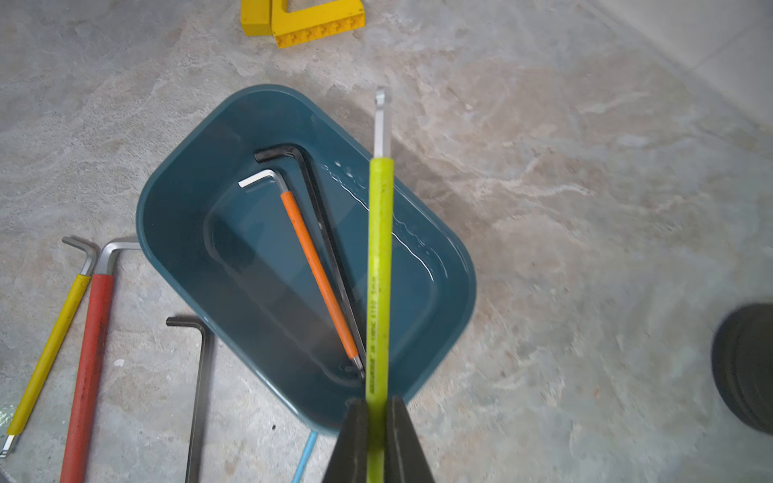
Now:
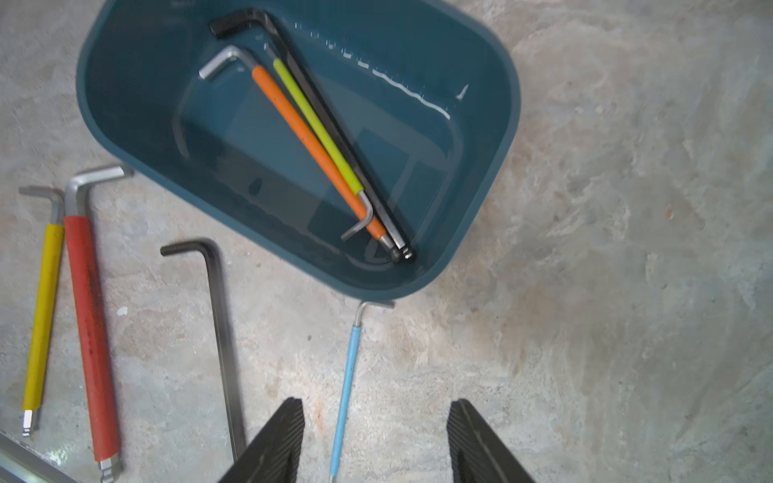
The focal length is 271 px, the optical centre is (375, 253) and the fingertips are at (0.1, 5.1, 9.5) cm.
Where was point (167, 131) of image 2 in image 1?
[198, 223]
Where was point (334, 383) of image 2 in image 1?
[285, 474]
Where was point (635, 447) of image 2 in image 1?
out of view
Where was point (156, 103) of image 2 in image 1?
[197, 199]
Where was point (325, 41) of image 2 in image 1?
[343, 186]
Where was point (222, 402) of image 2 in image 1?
[184, 467]
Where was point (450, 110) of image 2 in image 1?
[430, 267]
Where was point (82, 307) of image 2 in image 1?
[86, 354]
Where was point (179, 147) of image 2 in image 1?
[205, 238]
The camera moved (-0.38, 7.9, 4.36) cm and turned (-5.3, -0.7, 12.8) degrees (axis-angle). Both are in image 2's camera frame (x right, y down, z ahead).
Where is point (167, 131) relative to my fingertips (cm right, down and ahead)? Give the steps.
In image 1: (198, 223)
Lens distortion: small
With the camera's turn undone = (198, 223) rotated by (5.3, 0.7, -12.8) degrees = (196, 238)
Disparity in y = 238 - 131 = 107 px
Pixels from centre = 238 - 253 = -15 px
Depth = (focal length * move down - pixels from centre * move ahead) / disparity = (271 * 7.9 - (-15) * 4.36) / 107 = (2140.9 - (-65.4)) / 107 = 2206.3 / 107 = 20.6 cm
Right of the camera: about -15.8 cm
Down from the camera: about -8.8 cm
From the fingertips = (right, down, depth) - fingertips = (-15.8, -8.8, 20.6) - (0.1, 5.1, 9.5) = (-15.9, -13.9, 11.1) cm
Is that point where the fingertips would close? no
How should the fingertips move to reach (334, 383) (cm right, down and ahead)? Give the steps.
In image 1: (285, 474)
Lens distortion: small, but non-square pixels can throw off triangulation
Estimated depth: about 21.8 cm
Right of the camera: about -3.3 cm
Down from the camera: about 9.7 cm
From the fingertips = (right, down, depth) - fingertips = (-3.3, 9.7, 21.8) - (0.1, 5.1, 9.5) = (-3.4, 4.6, 12.3) cm
Is that point where the fingertips would close? no
